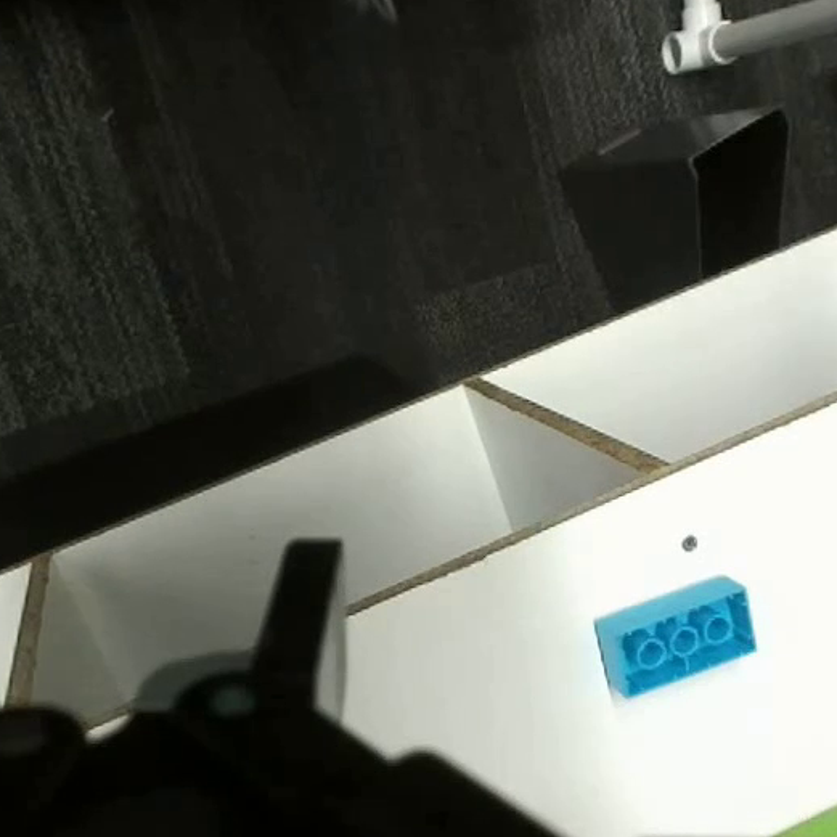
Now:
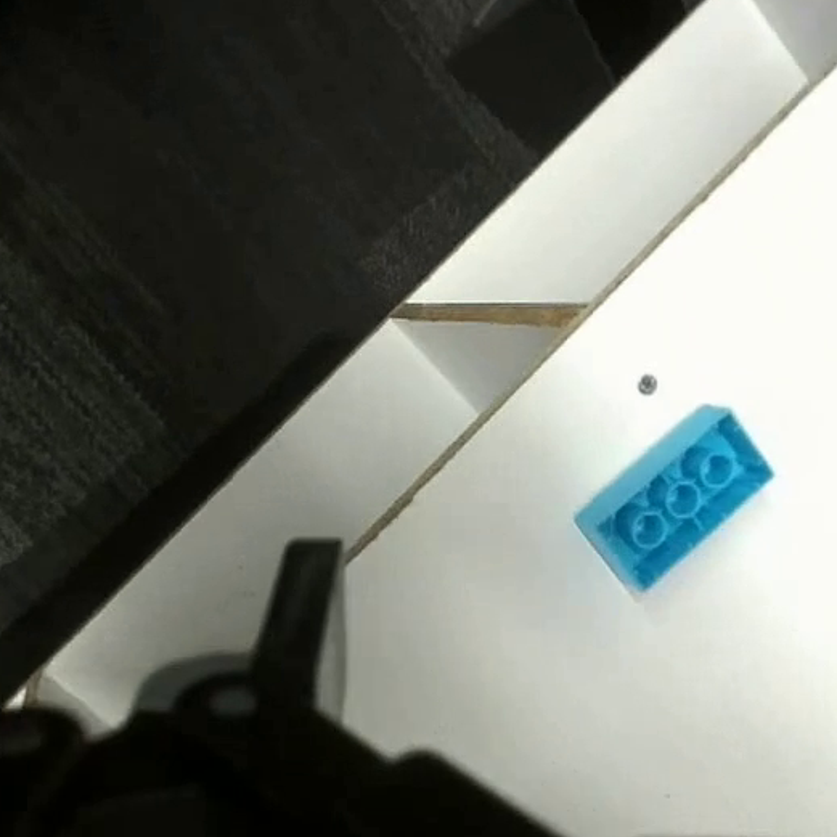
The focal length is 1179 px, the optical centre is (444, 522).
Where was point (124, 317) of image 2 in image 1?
[194, 266]
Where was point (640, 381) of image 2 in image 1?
[685, 539]
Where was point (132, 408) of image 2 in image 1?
[166, 347]
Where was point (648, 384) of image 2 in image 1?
[690, 543]
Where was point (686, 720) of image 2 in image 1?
[608, 810]
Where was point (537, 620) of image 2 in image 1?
[533, 687]
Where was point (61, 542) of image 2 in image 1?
[52, 437]
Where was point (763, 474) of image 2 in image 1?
[748, 646]
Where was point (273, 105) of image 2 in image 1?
[401, 143]
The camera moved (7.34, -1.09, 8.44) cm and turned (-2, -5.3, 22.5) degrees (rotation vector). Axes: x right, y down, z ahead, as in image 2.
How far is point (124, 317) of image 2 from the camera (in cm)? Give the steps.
Match in image 1: (194, 266)
Lens distortion: small
Without the rotation = (194, 266) rotated by (2, 5.3, -22.5) degrees = (217, 322)
Parallax in x = 217 − 124 = 93 px
Pixels from centre = 217 − 444 = -227 px
Depth = (focal length × move right − pixels from centre × move ahead) ÷ parallax = (1179 × 7.34 − (-227) × 8.44) ÷ 93 = (8653.86 − (-1915.88)) ÷ 93 = 10569.74 ÷ 93 = 113.7 cm
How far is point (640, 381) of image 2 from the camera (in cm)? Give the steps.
Match in image 1: (685, 539)
Lens distortion: small
Without the rotation = (685, 539) rotated by (2, 5.3, -22.5) degrees = (778, 381)
Parallax in x = 778 − 640 = 138 px
Pixels from centre = 778 − 444 = 334 px
Depth = (focal length × move right − pixels from centre × move ahead) ÷ parallax = (1179 × 7.34 − 334 × 8.44) ÷ 138 = (8653.86 − 2818.96) ÷ 138 = 5834.9 ÷ 138 = 42.3 cm
